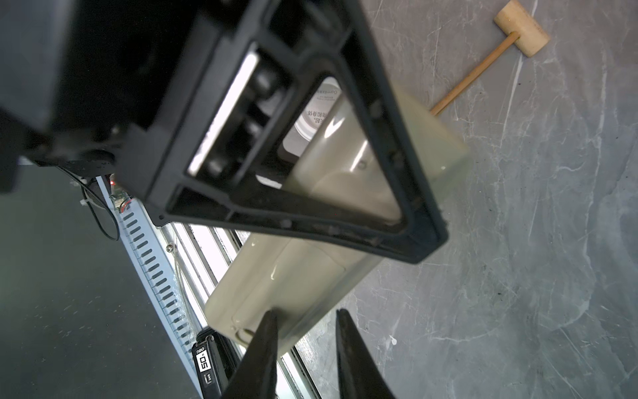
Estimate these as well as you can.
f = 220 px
the table located at 517,242 or the remote control located at 286,287 farther away: table
the spot at pixel 330,154 z-depth (centimetres): 7.1
shallower of the spot at pixel 247,250 and the spot at pixel 487,204: spot at pixel 247,250
the spot at pixel 185,371/the spot at pixel 324,210 farther from lens: spot at pixel 185,371
lens-to-spot at pixel 420,134 distance (centimetres): 6.6
